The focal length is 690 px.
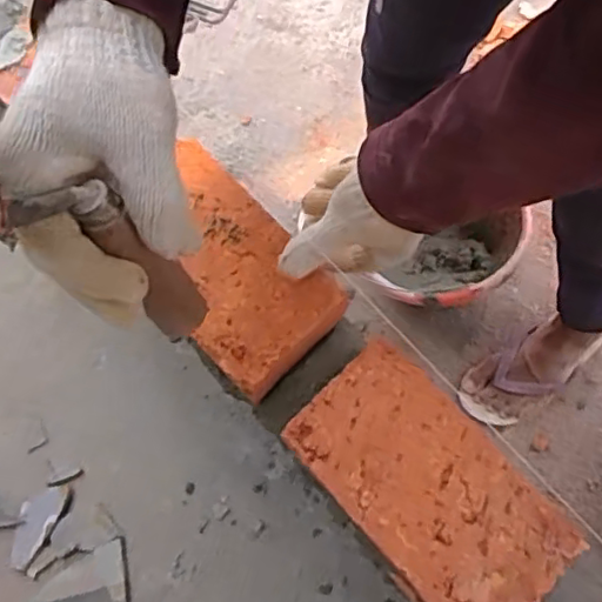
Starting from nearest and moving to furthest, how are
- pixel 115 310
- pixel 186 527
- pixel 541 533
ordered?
pixel 115 310, pixel 541 533, pixel 186 527

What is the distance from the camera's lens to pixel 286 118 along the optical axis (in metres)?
1.207

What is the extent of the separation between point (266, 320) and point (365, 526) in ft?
0.509

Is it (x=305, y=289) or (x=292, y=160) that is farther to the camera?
(x=292, y=160)

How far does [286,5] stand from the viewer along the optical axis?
4.123ft

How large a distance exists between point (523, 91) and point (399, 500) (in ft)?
0.925

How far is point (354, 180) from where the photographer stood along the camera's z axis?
0.458m

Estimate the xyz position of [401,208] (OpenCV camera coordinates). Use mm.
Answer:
(67, -62, 445)

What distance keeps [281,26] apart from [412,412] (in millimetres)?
968

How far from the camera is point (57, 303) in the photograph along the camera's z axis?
3.694 ft

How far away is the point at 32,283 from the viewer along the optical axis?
3.744ft

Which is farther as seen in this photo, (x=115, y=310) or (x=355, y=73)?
(x=355, y=73)

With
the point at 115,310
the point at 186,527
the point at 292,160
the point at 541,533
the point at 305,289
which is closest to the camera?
the point at 115,310

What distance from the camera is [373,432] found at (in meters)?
0.491

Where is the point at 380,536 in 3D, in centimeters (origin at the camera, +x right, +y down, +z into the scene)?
(5.4, 15.1, 47.5)

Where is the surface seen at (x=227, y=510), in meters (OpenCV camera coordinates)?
(-0.096, 0.285, 1.036)

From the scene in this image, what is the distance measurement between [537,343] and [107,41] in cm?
82.5

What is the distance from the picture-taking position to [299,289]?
51.8 cm

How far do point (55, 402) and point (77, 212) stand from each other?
840 millimetres

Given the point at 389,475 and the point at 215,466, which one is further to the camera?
the point at 215,466

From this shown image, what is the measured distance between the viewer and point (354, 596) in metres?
0.985

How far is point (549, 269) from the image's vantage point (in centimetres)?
107.4

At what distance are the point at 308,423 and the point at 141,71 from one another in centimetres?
27.5
